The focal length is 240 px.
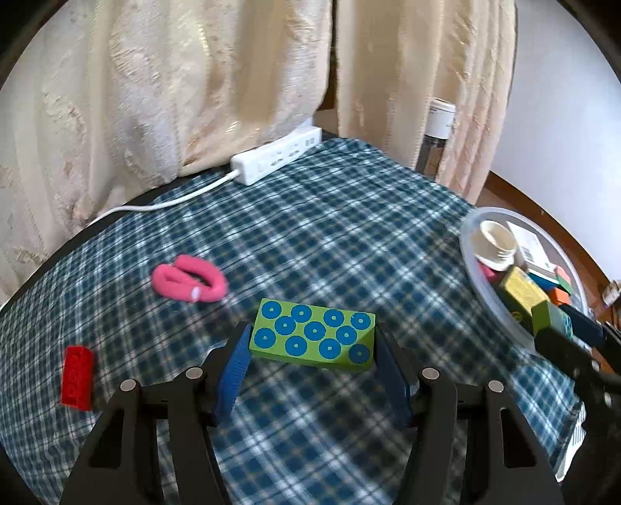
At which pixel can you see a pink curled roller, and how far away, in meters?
[188,278], 0.202 meters

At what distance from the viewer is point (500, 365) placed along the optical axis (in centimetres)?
15.1

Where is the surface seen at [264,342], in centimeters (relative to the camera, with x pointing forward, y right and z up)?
(10.6, -2.2, -3.7)

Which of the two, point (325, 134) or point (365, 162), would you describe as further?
point (325, 134)

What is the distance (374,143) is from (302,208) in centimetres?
35.0

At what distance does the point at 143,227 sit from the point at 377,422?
0.36m

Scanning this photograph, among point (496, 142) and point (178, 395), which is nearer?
point (178, 395)

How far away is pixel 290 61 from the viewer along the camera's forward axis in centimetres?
23.2

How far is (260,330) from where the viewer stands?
0.11m

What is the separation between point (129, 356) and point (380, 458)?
0.740 ft

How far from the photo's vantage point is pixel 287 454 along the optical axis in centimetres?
12.4

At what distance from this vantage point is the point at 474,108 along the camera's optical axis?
708 mm

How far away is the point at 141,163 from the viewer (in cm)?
26.4

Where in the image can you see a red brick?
(78,377)

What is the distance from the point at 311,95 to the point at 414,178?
21.3cm

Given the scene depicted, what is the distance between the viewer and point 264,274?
0.23 meters

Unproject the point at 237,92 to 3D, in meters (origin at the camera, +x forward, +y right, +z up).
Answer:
(0.314, -0.124, 0.288)

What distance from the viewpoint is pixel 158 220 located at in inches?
11.35

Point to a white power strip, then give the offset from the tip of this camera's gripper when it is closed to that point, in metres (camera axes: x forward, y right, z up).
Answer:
(276, 161), offset (0.221, -0.056, 0.195)

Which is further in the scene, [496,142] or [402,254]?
[496,142]
